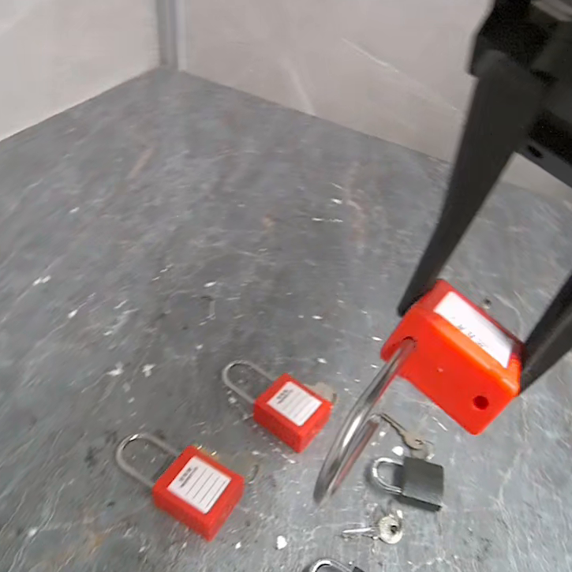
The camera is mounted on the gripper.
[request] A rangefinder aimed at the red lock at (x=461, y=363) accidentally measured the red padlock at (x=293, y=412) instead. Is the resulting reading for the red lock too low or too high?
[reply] Too high.
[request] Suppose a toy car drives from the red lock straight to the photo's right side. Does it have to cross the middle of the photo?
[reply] No.
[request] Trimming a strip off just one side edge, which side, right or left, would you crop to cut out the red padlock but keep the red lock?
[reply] Left.
